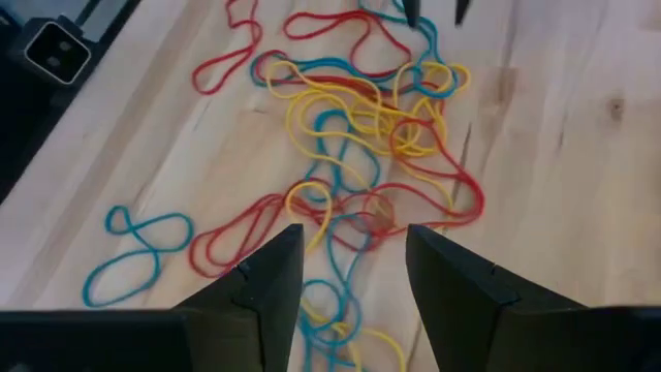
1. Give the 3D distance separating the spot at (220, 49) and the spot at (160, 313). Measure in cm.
32.1 cm
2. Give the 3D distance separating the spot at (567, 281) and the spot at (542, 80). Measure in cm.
13.6 cm
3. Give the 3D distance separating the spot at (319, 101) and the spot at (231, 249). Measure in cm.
13.0 cm
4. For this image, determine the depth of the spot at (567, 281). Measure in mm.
187 mm
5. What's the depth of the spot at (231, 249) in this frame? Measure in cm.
23.7 cm
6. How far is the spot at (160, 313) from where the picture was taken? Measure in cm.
3.6 cm
